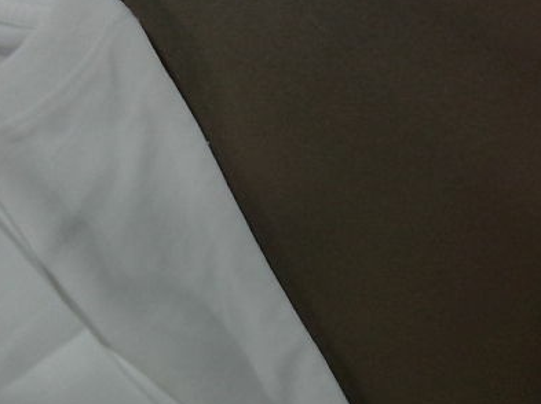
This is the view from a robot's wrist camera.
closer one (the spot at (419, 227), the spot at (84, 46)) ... spot at (419, 227)
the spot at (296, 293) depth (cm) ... 18
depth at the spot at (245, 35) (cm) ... 19
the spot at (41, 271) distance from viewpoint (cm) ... 20
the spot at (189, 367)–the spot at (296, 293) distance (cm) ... 4
